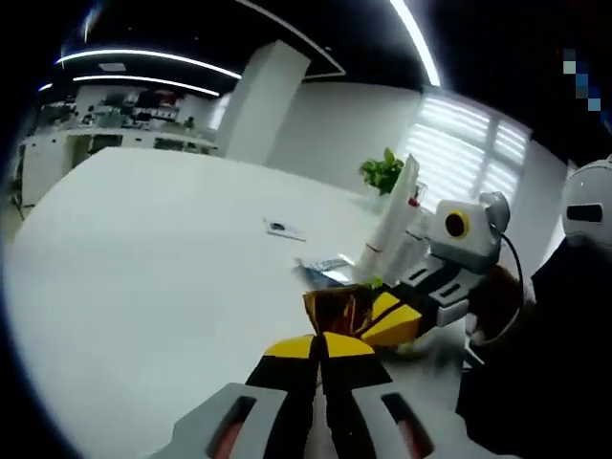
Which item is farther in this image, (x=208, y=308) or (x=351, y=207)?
(x=351, y=207)

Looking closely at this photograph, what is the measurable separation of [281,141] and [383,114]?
2.007m

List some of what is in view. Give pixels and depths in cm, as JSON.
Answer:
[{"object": "white table", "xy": [143, 249], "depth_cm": 14.8}]

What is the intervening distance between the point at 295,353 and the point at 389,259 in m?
0.251

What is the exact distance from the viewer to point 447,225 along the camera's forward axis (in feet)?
0.570

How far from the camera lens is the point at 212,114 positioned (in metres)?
4.411

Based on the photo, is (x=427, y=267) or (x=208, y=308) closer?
(x=208, y=308)

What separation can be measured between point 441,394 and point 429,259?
0.147 m

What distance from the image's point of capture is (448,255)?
18.2 centimetres

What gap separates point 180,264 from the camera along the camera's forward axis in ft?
0.521

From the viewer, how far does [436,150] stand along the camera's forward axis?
2046 millimetres

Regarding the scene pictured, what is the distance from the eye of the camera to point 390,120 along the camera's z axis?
234.3 centimetres

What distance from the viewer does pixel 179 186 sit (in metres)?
0.331

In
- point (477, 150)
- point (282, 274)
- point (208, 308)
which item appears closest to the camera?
point (208, 308)

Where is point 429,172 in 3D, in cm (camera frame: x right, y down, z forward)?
(143.2, -87.0, 214.4)

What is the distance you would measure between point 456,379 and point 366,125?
3.098 metres

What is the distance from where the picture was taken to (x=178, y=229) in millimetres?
205

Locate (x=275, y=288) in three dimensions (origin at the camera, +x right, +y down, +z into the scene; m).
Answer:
(-0.038, 0.044, 0.189)
